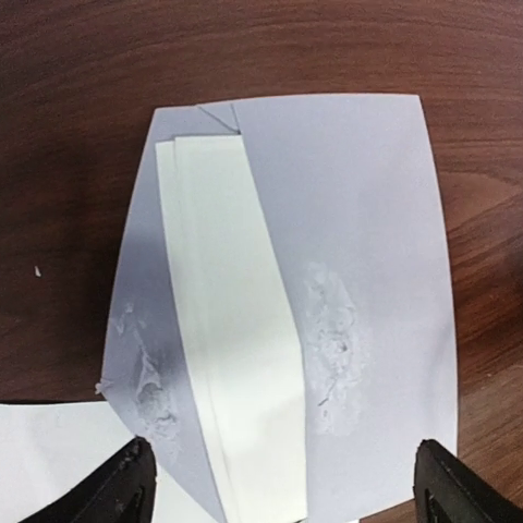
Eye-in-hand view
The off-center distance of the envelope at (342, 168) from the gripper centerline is 2.5 centimetres to the right.
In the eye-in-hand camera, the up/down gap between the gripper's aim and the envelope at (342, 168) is 6.4 centimetres up.
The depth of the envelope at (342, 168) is 15.8 centimetres.
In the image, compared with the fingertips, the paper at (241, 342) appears higher.
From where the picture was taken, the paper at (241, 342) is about 15.4 centimetres away.
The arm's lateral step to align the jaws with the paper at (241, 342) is 1.9 centimetres to the left.
